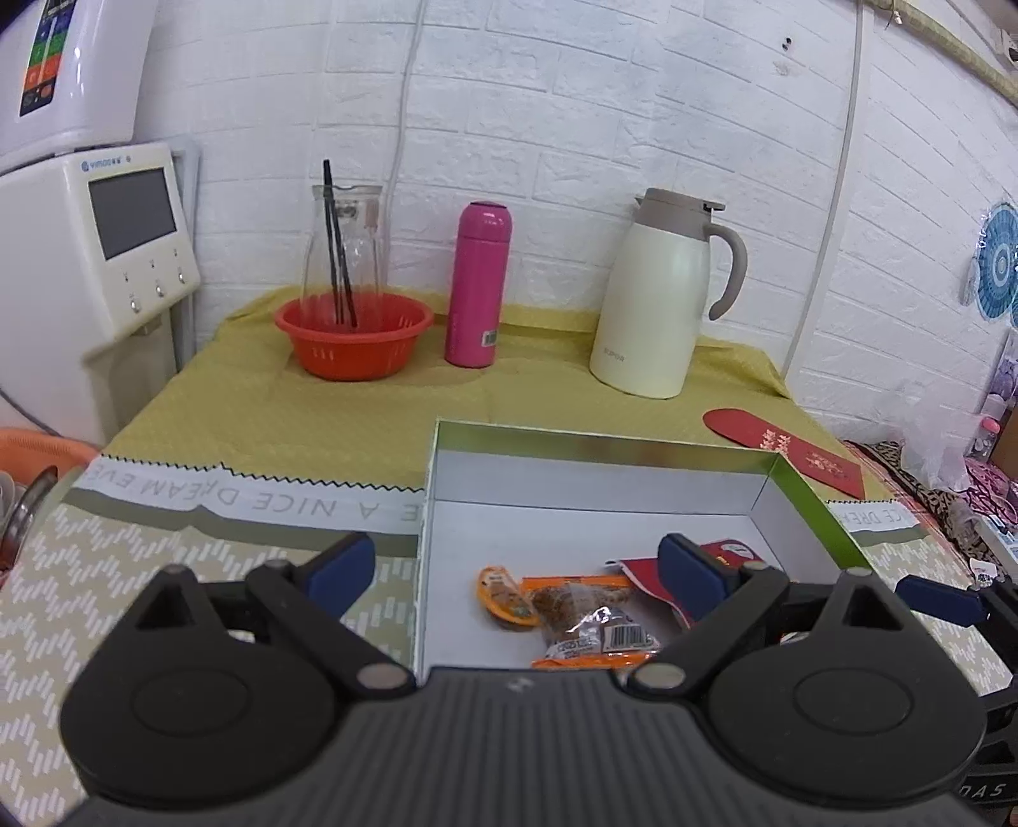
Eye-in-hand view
the pink flask - width: 59 mm
lens-to-pink flask distance: 492 mm
the red plastic basket at <348, 357> distance from lens: 454 mm
